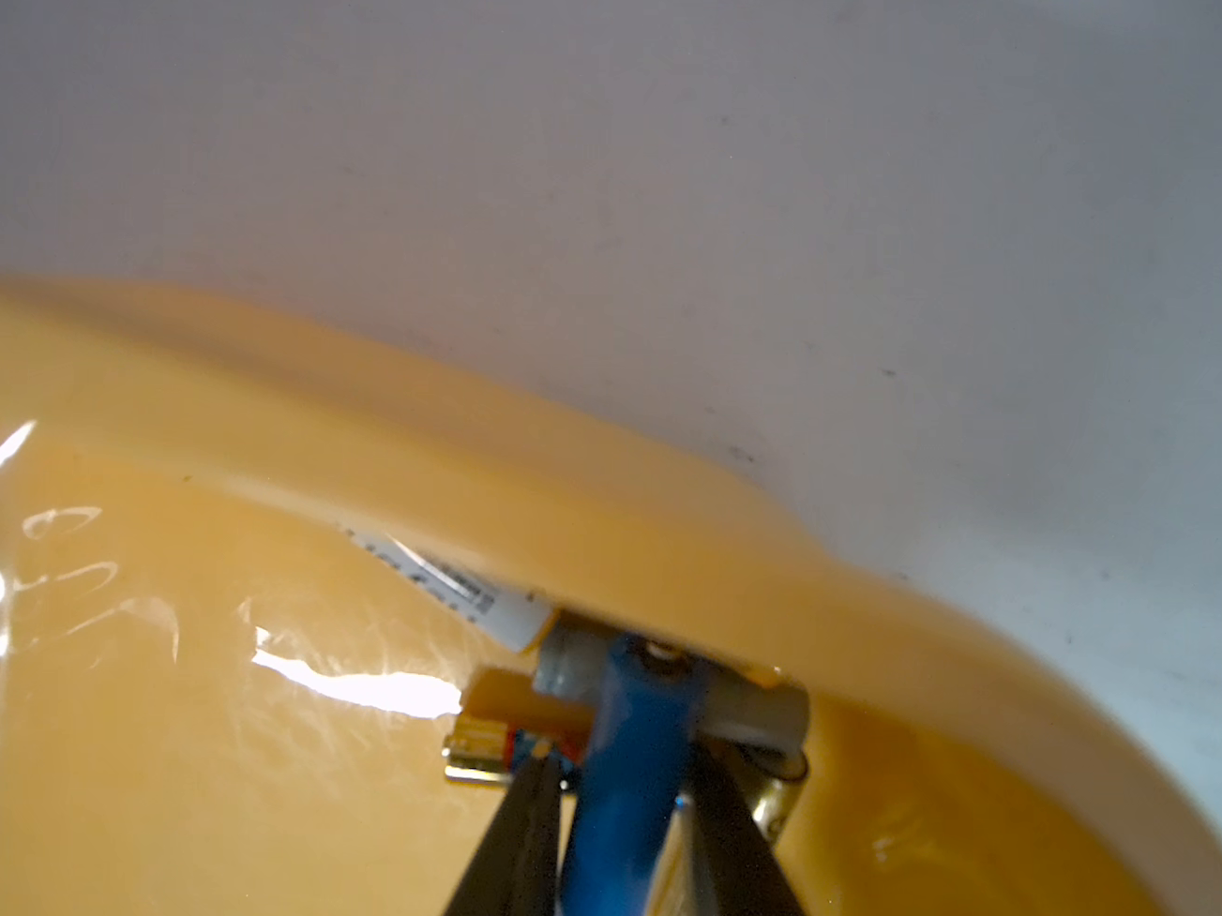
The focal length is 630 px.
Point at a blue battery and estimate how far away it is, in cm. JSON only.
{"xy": [654, 684], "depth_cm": 8.2}
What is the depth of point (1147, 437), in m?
0.097
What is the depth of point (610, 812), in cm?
8.4
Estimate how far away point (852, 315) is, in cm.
9.1
